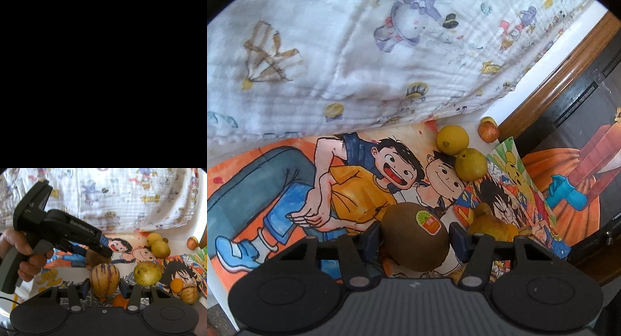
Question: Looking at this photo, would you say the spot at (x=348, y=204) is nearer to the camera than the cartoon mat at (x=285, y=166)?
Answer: No.

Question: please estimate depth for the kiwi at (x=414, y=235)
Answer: ~12.7cm.

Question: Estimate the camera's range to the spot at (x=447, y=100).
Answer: ~23.3cm.

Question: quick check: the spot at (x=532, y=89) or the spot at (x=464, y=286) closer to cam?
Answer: The spot at (x=464, y=286).

